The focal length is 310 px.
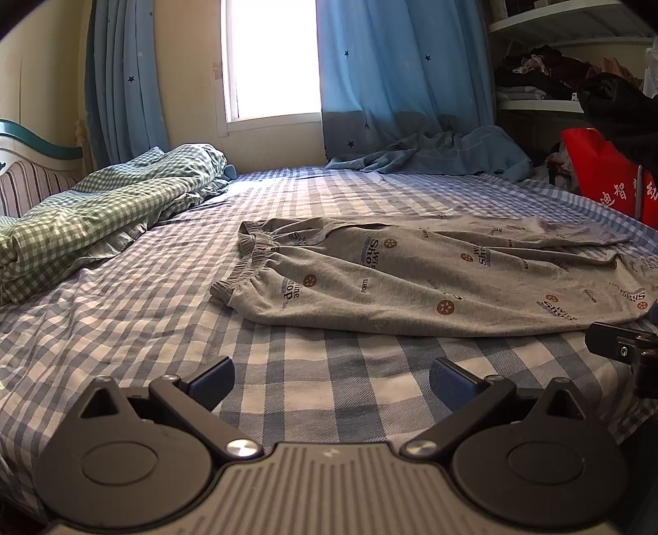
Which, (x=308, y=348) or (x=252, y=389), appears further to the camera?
(x=308, y=348)

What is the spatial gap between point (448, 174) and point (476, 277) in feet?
3.235

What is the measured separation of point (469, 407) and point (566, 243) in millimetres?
507

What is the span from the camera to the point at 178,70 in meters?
1.130

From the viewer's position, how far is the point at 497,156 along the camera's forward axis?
113.2 centimetres

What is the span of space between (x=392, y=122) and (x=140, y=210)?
1.272m

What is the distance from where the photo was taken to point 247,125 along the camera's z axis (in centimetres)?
133.5

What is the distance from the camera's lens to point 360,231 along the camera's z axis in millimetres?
397

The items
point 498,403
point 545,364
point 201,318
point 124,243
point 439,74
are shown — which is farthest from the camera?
point 439,74

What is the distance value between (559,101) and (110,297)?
1.585 metres

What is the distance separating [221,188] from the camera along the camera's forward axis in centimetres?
102.6

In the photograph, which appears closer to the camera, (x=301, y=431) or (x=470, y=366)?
(x=301, y=431)

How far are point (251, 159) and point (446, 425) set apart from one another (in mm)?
1565

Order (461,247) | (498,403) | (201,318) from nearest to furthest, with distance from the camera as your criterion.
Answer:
1. (498,403)
2. (201,318)
3. (461,247)

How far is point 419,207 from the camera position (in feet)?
2.148

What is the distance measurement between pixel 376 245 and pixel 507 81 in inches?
59.06

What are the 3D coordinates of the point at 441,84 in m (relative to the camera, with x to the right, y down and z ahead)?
(0.591, -1.082, 1.314)

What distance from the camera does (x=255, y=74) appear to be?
1.278 m

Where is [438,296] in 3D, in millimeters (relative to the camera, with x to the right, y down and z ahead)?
(102, 12, 284)

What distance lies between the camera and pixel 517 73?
3.351ft

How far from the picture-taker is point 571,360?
19.9cm

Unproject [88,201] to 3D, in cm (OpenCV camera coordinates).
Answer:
(-61.8, -21.3, 56.9)

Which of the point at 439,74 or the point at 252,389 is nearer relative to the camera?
the point at 252,389
